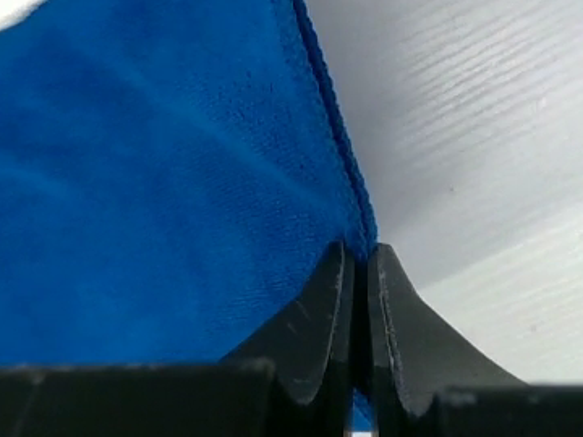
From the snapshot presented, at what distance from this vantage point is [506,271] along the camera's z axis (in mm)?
229

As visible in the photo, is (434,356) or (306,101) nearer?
(434,356)

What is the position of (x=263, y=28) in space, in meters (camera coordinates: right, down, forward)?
(-0.008, -0.053, 0.176)

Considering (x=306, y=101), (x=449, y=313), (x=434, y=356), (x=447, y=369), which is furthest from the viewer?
(x=449, y=313)

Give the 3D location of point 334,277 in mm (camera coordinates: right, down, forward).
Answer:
(8, 11, 118)

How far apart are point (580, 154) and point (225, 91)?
0.12 m

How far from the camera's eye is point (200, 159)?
19.7cm

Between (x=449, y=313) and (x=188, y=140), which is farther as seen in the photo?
(x=449, y=313)

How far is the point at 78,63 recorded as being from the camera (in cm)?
19.2

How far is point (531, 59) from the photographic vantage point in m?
0.19

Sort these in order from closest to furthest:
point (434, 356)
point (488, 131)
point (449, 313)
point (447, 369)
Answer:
point (447, 369) < point (434, 356) < point (488, 131) < point (449, 313)

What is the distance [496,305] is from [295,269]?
0.280 feet

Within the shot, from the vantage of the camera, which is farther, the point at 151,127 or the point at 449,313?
the point at 449,313

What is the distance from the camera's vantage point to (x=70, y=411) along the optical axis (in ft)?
0.11

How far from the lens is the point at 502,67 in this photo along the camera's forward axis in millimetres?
194

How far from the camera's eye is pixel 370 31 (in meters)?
0.19

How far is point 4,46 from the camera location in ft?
0.64

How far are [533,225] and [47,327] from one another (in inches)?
6.87

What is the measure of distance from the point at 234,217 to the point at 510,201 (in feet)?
0.31

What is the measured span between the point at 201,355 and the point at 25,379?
19.7cm

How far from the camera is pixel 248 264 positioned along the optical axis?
8.19 inches

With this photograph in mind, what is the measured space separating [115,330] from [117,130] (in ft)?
0.24

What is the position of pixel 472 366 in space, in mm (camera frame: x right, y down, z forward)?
(10, 8, 34)
